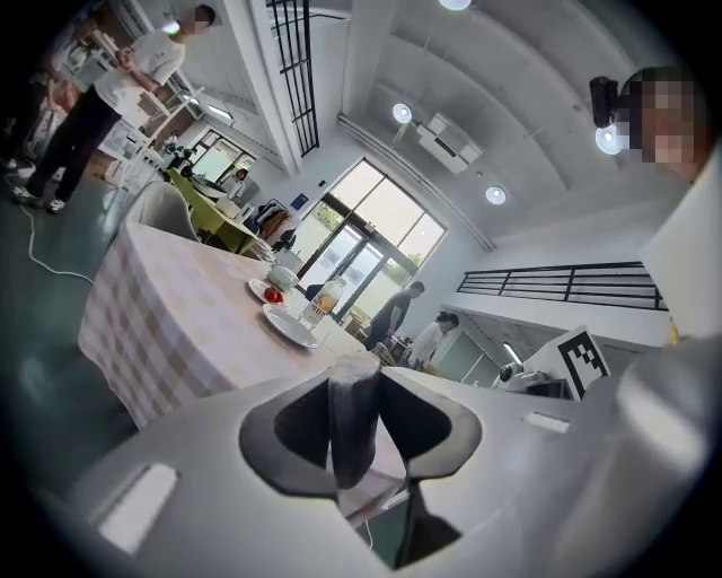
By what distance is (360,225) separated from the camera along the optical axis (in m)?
4.523

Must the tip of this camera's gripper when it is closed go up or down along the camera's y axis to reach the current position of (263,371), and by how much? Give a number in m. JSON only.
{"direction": "down", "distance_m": 0.077}

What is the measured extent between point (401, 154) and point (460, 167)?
1.652 metres

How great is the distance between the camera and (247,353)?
228 millimetres

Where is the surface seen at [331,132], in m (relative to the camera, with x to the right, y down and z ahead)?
(-0.883, -4.593, 4.031)

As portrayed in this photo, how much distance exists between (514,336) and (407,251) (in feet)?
11.896

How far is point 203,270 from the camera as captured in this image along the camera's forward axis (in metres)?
0.303

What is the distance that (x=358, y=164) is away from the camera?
432.8cm

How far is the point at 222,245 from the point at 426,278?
4583mm

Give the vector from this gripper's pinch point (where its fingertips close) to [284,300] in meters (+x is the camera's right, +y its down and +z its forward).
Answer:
(-0.266, -0.004, 0.440)

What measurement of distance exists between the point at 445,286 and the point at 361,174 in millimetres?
4086

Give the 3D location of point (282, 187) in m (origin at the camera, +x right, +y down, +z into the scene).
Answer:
(-2.072, -2.615, 3.930)

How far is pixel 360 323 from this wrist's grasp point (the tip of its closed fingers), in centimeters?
355.0

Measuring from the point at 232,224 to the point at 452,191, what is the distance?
206.51 inches

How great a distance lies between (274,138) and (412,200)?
3883 millimetres

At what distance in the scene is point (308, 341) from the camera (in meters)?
0.425

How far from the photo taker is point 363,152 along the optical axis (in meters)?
4.226

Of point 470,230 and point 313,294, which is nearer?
point 313,294

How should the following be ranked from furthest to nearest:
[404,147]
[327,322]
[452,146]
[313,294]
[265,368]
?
[404,147] > [452,146] > [313,294] > [327,322] > [265,368]

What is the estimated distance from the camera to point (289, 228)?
3930 mm

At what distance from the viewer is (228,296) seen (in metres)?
0.315

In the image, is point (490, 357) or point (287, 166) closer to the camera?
point (287, 166)

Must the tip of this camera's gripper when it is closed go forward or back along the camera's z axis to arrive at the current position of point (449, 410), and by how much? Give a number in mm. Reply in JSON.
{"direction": "back", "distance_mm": 61}

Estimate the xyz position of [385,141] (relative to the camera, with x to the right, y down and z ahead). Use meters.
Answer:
(0.685, -4.052, 3.904)

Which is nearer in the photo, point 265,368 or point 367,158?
point 265,368

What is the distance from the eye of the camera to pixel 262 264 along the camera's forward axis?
2.427 ft

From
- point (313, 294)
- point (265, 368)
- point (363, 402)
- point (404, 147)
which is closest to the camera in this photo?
point (363, 402)
